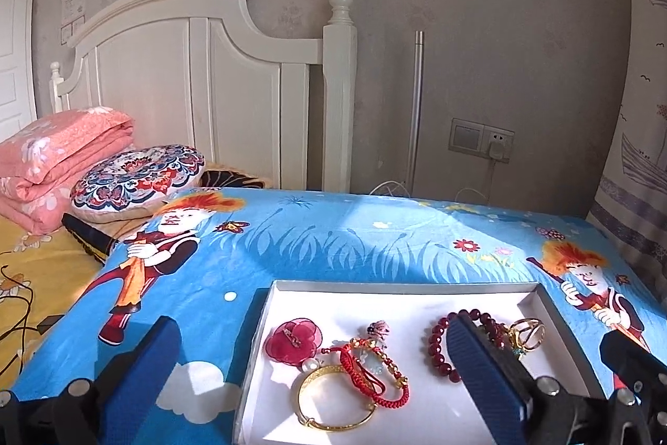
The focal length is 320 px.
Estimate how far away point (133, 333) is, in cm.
27.2
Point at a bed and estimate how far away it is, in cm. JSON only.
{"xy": [315, 240], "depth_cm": 42.6}
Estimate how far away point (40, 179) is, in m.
0.69
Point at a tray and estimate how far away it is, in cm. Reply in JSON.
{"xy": [261, 335], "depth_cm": 25.6}
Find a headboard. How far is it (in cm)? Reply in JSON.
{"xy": [188, 73], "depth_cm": 89.2}
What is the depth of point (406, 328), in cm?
28.1
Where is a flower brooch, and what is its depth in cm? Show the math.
Location: (294, 339)
Edges: (275, 361), (314, 322)
Span in pixels = √((314 - 275)² + (361 - 322)²) = 55 px
True span ≈ 4.6 cm
Distance from the camera = focal length · true span / span in pixels = 320 · 4.6 / 55 = 26.8 cm
